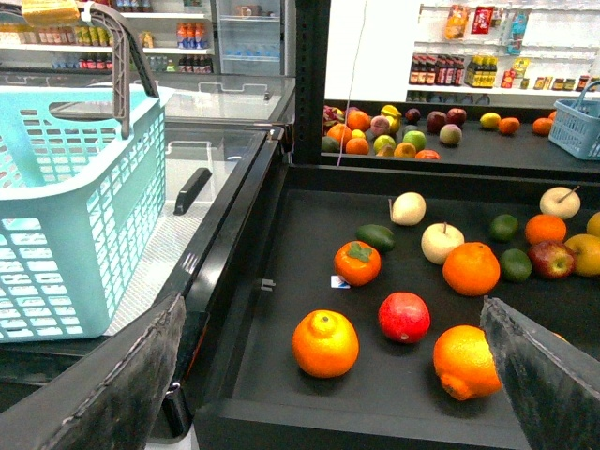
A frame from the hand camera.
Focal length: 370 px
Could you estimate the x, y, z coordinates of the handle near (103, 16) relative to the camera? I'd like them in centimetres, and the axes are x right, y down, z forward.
[-18.3, -19.9, 34.6]
